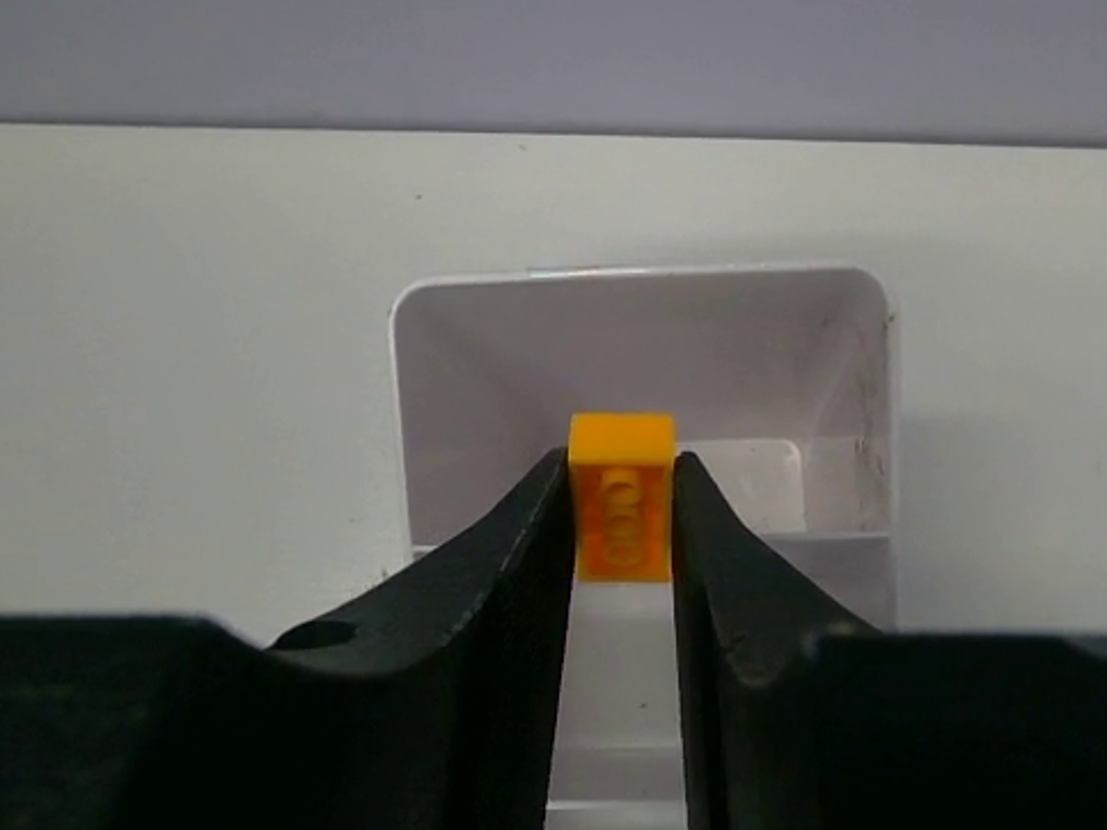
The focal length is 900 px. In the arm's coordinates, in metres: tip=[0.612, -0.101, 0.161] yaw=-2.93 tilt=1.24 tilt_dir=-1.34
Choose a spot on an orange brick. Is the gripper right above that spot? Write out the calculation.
Orange brick: pixel (622, 496)
Where the gripper would land: (621, 465)
Offset right in the image ≈ 0.003 m
Offset up in the image ≈ -0.011 m
Image right, in the arm's axes = (cos(yaw), sin(yaw)) = (cos(-2.93), sin(-2.93)) = (-0.978, -0.210)
Image up, in the arm's axes = (-sin(yaw), cos(yaw)) = (0.210, -0.978)
Move = offset right × image right + offset up × image up = 0.003 × (-0.978, -0.210) + (-0.011) × (0.210, -0.978) = (-0.005, 0.010) m
Goal = tip + move = (0.612, -0.101) + (-0.005, 0.010) = (0.607, -0.091) m
Length of the move = √((-0.005)² + 0.010²) = 0.011 m
Lined up (within 0.02 m)? 0.011 < 0.02, so yes
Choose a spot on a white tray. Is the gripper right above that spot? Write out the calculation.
White tray: pixel (443, 400)
Where the gripper would land: (621, 465)
Offset right in the image ≈ -0.041 m
Offset up in the image ≈ 0.022 m
Image right, in the arm's axes = (cos(yaw), sin(yaw)) = (cos(-2.93), sin(-2.93)) = (-0.978, -0.210)
Image up, in the arm's axes = (-sin(yaw), cos(yaw)) = (0.210, -0.978)
Move = offset right × image right + offset up × image up = -0.041 × (-0.978, -0.210) + 0.022 × (0.210, -0.978) = (0.045, -0.013) m
Goal = tip + move = (0.612, -0.101) + (0.045, -0.013) = (0.657, -0.114) m
Length of the move = √(0.045² + (-0.013)²) = 0.047 m
Lined up (within 0.02 m)? 0.047 ≥ 0.02, so no
